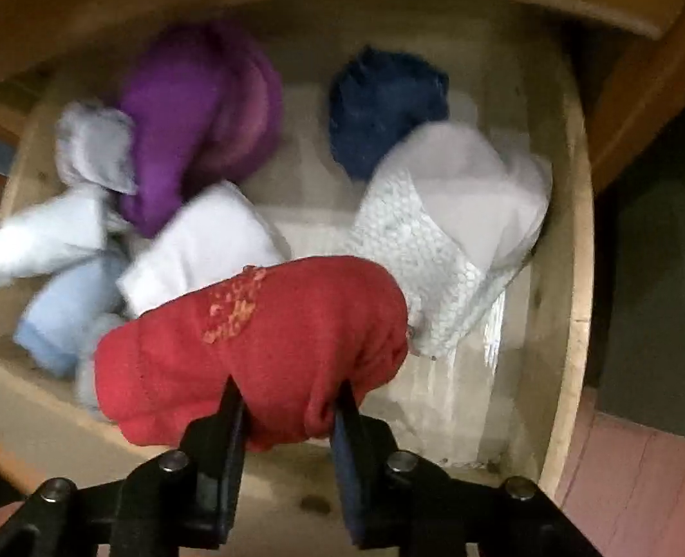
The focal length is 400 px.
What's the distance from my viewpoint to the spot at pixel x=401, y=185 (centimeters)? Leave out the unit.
17.6
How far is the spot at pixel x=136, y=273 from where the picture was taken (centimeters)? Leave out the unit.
19.6
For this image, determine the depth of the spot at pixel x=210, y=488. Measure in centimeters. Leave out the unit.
7.2
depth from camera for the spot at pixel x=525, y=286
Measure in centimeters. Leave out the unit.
21.1
